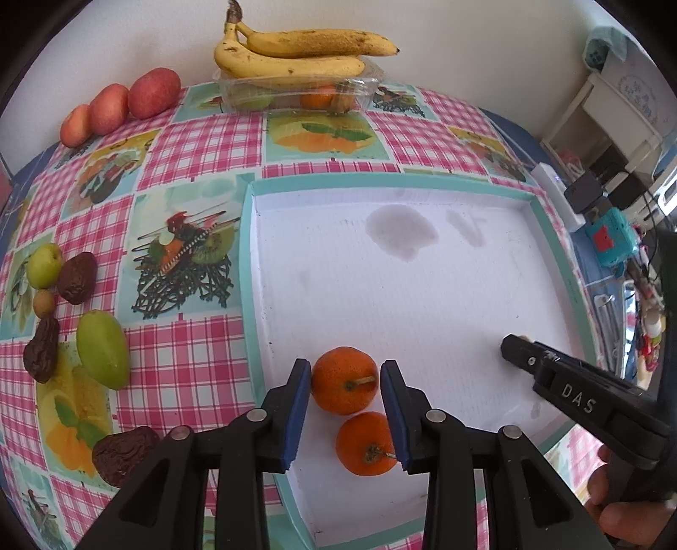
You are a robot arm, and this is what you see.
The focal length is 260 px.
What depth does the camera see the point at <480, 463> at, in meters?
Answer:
0.062 meters
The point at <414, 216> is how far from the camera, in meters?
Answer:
0.204 meters
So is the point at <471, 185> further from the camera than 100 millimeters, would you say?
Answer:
yes
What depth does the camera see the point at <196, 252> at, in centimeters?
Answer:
16.4 centimeters
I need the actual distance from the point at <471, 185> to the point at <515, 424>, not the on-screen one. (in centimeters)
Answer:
20.9 centimeters
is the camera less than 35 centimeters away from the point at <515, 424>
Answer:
yes
